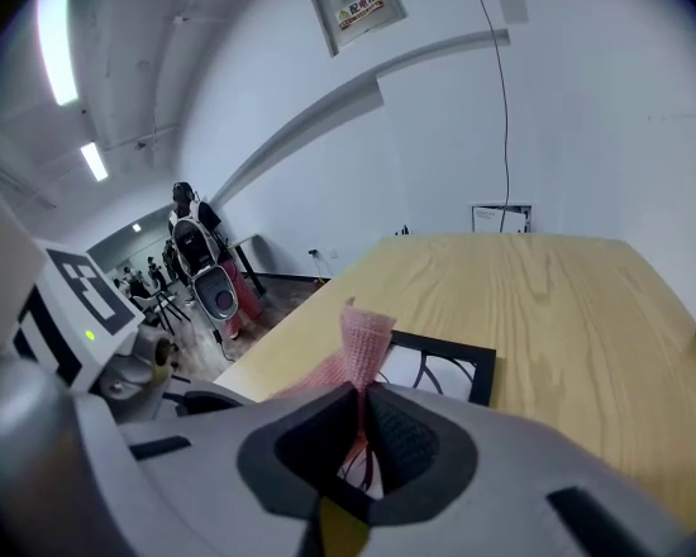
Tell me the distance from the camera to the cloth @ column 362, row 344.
I'd estimate 10.3 cm.

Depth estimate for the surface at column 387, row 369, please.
16.0 cm from the camera.

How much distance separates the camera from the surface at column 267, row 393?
The depth is 18.7 cm.

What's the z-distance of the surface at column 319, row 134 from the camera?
118.3 cm, roughly.

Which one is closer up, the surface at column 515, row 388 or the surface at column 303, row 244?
The surface at column 515, row 388, by the look of it.

